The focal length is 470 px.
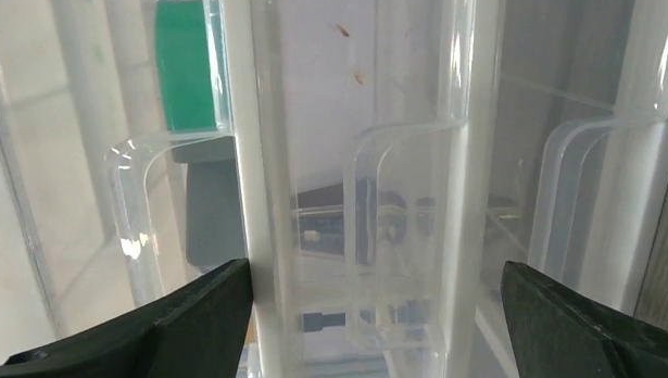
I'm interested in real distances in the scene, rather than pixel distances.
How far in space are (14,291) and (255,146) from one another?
84 millimetres

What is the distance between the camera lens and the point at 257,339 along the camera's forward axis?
152mm

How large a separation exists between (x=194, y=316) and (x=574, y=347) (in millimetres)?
81

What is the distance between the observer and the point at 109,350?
0.080 meters

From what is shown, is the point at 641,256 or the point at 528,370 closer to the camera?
the point at 528,370

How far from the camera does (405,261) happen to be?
0.156 meters

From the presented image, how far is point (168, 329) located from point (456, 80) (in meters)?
0.098

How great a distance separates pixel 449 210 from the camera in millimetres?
146

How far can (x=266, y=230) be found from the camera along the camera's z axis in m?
0.140

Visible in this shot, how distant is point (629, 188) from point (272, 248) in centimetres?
12.8

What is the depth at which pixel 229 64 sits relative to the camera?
0.409 ft

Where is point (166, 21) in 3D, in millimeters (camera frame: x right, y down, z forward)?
(-51, -51, 152)

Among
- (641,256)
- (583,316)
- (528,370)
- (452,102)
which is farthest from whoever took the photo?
(641,256)

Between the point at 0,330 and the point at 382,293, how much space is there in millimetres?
117

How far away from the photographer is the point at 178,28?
15.2 cm

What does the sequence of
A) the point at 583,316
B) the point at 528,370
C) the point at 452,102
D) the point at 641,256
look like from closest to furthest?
the point at 583,316
the point at 528,370
the point at 452,102
the point at 641,256

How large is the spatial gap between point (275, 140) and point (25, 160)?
2.84 inches

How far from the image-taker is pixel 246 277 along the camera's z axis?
0.143 metres

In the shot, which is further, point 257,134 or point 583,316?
point 257,134

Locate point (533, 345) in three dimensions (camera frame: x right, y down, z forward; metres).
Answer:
(0.050, 0.040, 0.112)

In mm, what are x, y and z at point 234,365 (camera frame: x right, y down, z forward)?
(-28, 49, 132)

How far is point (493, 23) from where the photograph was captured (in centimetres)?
12.5

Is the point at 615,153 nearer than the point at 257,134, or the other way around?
the point at 257,134
